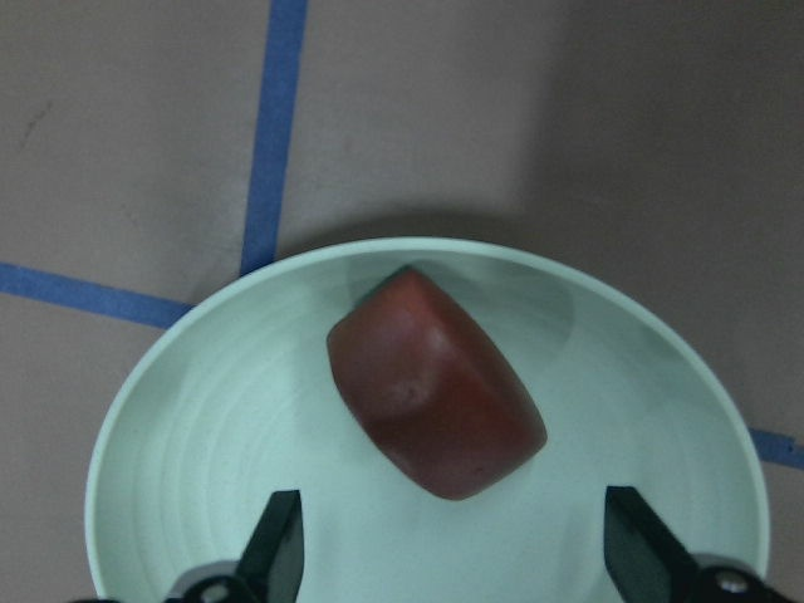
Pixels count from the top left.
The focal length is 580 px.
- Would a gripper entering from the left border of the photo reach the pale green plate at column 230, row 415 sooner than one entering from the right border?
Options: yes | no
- yes
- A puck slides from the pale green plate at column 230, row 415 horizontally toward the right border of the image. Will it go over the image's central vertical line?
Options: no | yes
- yes
